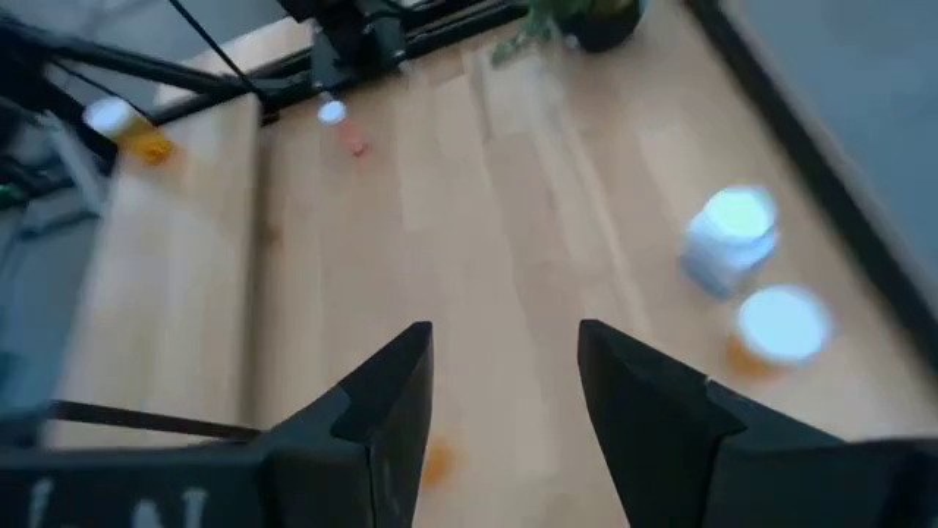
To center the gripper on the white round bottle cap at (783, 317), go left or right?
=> right
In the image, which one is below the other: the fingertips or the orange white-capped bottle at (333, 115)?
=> the fingertips
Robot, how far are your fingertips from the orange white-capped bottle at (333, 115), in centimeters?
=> 44.1cm
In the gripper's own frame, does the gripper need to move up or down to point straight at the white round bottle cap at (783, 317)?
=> down
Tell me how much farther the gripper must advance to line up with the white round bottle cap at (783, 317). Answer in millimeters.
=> 156mm
